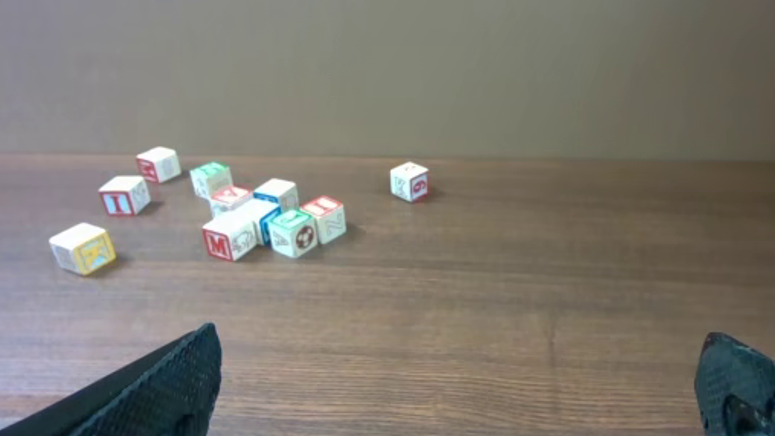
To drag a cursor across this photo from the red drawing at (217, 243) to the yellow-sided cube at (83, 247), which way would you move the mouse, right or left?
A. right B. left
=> B
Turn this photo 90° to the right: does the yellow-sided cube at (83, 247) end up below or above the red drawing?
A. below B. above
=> B
